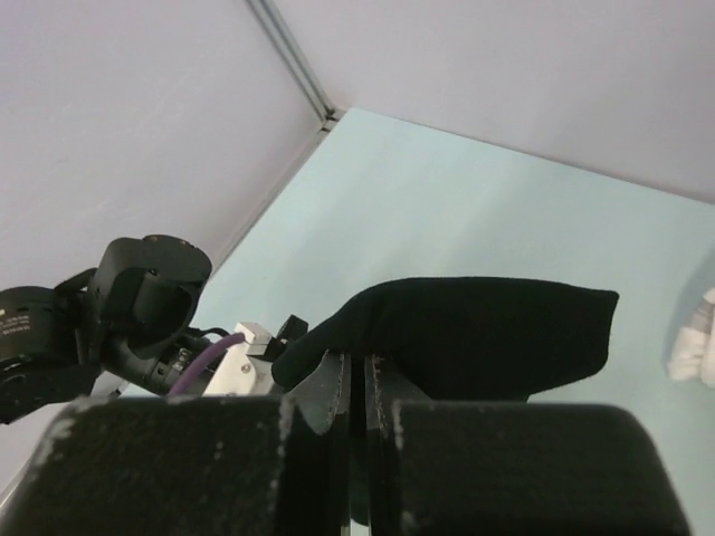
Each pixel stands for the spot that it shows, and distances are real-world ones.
How distant is the point at <695, 97> from the point at <637, 102>? Answer: Estimated: 55 mm.
How much farther off is the point at <237, 294> than the point at <685, 159>? Answer: 250 mm behind.
What distance separates the point at <637, 102> from the camera? Answer: About 473 mm.
The point at <518, 72> nearer to the lens than the point at <184, 250>? Answer yes or no. Answer: no
Please give distance of the point at <184, 250> from the point at <518, 72>. Answer: Best guess: 455 mm.
Can you tell if the point at <695, 97> is closer to the camera than the point at <127, 226>? Answer yes or no. Answer: yes
If you stretched a string from the point at <127, 226> straight to the point at <237, 294>, how long would it be? Answer: My estimate is 215 mm.
